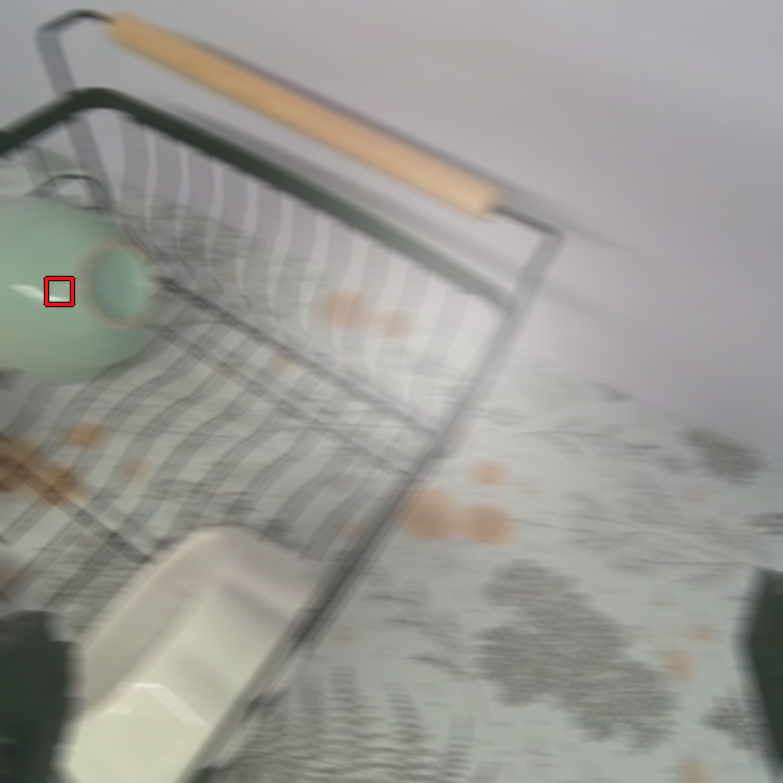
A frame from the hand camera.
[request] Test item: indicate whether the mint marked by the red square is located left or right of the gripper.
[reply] Left.
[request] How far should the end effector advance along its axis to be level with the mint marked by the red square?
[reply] Approximately 31.3 centimetres.
